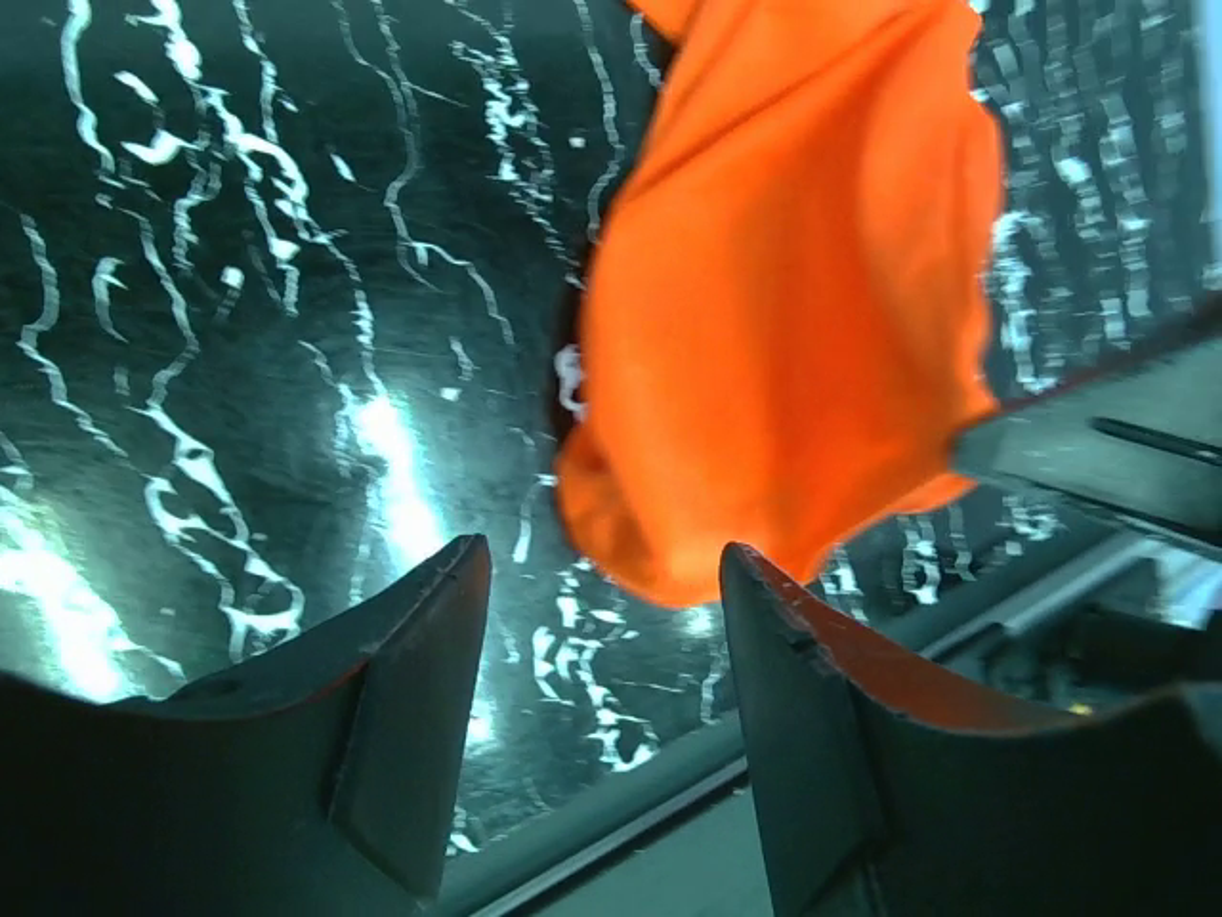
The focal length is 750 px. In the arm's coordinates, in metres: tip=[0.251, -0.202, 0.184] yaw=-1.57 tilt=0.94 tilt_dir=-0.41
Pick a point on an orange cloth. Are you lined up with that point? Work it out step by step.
Orange cloth: at (783, 333)
Going straight down, the gripper lands at: (405, 498)
Gap right in the picture ≈ 0.156 m
Gap up in the picture ≈ 0.073 m
Picture right, in the arm's axes = (cos(yaw), sin(yaw)) = (cos(-1.57), sin(-1.57)) = (0.001, -1.000)
Picture up, in the arm's axes = (-sin(yaw), cos(yaw)) = (1.000, 0.001)
Move = gap right · picture right + gap up · picture up = 0.156 · (0.001, -1.000) + 0.073 · (1.000, 0.001) = (0.073, -0.156) m
New position = tip + move = (0.251, -0.202) + (0.073, -0.156) = (0.324, -0.358) m
Distance to move = √(0.073² + (-0.156)²) = 0.172 m
Lined up (within 0.02 m)? 0.172 ≥ 0.02, so no
